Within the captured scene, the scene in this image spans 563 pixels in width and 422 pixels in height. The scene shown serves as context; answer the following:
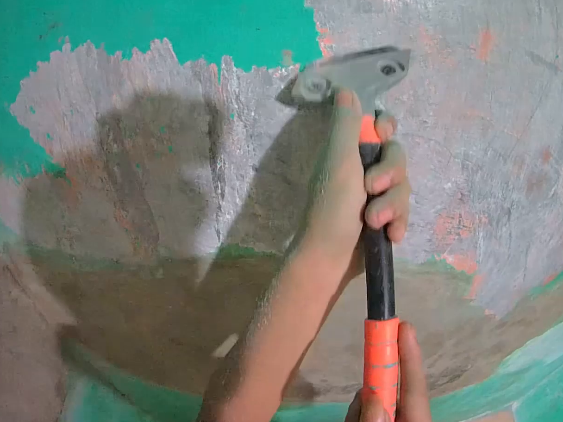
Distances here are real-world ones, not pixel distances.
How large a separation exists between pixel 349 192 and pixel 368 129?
0.166ft

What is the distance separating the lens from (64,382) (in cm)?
45.9

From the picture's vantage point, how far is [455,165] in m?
0.268

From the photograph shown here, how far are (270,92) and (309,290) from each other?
0.168 meters

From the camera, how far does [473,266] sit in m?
0.354

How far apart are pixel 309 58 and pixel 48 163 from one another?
31.7 centimetres

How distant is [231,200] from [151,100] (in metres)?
0.134

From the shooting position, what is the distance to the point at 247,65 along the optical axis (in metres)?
0.220

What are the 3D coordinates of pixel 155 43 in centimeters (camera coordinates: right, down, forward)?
(-10.8, -14.9, 20.0)

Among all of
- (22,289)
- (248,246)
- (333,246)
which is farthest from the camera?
(22,289)

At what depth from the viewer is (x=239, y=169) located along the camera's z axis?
0.920ft

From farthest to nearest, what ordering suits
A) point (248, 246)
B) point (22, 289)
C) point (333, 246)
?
point (22, 289), point (248, 246), point (333, 246)

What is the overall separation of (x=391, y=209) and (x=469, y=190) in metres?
0.197

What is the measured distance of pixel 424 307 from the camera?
0.405m

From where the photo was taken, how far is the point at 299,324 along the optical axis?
0.212 m

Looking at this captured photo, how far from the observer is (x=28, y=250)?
33.6cm

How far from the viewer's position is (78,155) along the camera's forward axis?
259 mm

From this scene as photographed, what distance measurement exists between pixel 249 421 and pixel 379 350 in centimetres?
17.9

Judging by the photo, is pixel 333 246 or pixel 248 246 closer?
pixel 333 246

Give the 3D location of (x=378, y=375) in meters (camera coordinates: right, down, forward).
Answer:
(0.064, 0.106, 0.156)

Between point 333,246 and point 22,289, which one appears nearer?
point 333,246

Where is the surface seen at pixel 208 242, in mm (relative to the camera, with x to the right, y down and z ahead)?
(-89, 38, 336)
